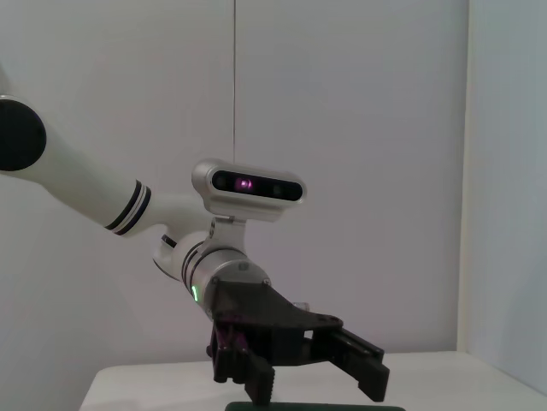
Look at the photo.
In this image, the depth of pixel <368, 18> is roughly 77 cm.
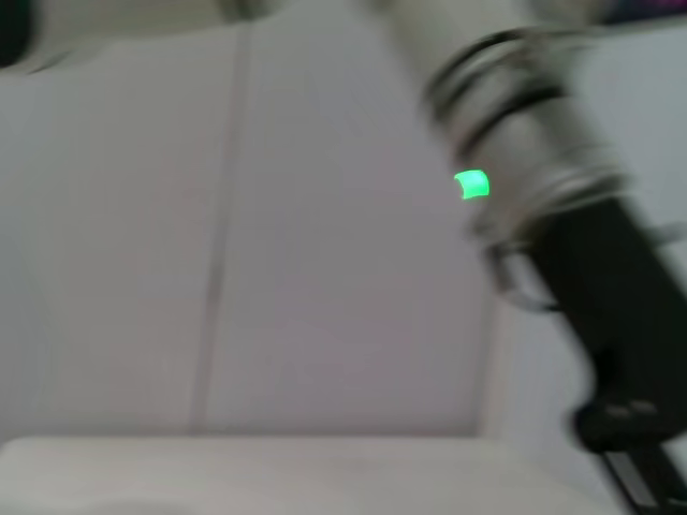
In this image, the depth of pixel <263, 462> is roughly 67 cm.
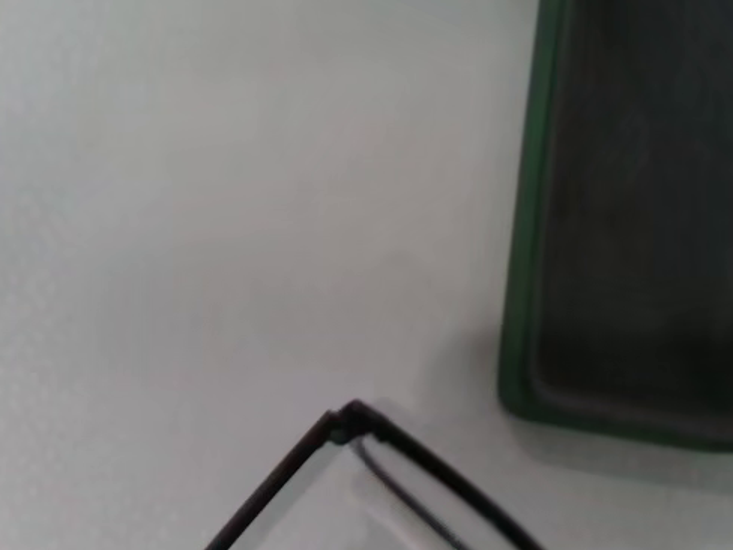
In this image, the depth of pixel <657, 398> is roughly 22 cm.
